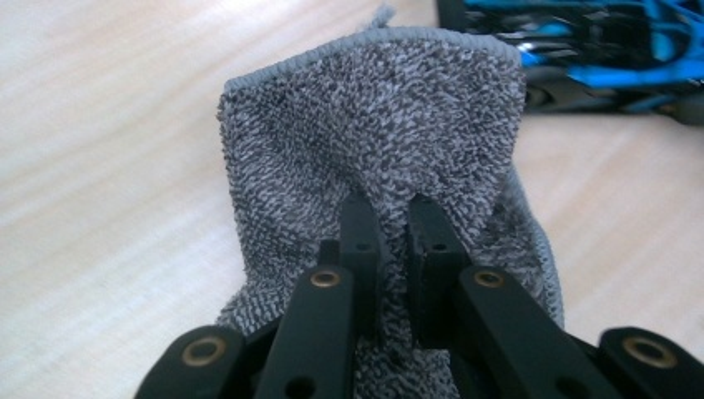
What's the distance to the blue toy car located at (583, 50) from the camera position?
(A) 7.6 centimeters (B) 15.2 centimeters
(B)
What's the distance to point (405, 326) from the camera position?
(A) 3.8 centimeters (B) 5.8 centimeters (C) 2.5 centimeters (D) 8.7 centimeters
(D)
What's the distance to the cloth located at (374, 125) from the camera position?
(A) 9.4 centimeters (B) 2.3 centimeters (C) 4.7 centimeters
(A)
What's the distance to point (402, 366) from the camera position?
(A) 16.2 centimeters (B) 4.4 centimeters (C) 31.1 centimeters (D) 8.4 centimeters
(D)
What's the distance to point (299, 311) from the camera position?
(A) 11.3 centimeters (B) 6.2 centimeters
(B)
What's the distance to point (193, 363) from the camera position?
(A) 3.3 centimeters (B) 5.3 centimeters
(B)
